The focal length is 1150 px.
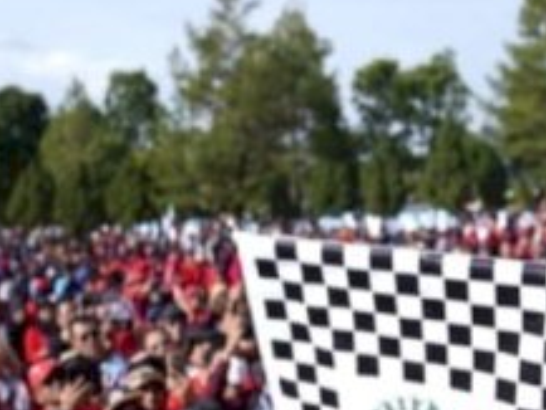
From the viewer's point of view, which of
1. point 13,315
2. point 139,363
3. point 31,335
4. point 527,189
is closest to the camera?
point 139,363

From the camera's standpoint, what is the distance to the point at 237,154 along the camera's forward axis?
155 feet

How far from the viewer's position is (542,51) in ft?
158

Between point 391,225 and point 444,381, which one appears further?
point 391,225

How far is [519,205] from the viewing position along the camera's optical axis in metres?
53.4

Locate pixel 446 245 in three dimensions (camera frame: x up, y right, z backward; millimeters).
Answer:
(-1101, 4760, -31197)

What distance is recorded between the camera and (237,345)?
27.8ft

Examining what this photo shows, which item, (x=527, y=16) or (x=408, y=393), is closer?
(x=408, y=393)

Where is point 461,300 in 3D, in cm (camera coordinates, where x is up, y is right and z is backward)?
(-28, 56, -336)

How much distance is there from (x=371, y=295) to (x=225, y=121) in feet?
143

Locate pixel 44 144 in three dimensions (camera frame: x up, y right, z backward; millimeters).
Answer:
(3667, -13868, -72801)

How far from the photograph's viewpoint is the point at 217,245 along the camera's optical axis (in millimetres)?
33954

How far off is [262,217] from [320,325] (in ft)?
145

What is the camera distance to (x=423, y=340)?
137 inches

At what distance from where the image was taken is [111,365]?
30.6 feet

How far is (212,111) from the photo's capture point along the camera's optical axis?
4794 centimetres

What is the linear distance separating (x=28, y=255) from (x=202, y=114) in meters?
13.8

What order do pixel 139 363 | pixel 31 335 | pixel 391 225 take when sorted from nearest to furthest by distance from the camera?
pixel 139 363 < pixel 31 335 < pixel 391 225

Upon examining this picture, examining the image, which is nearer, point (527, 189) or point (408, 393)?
point (408, 393)

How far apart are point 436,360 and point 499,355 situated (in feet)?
0.72

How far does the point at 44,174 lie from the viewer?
58.4 m

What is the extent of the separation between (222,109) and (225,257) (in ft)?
70.4

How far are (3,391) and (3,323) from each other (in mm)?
5284
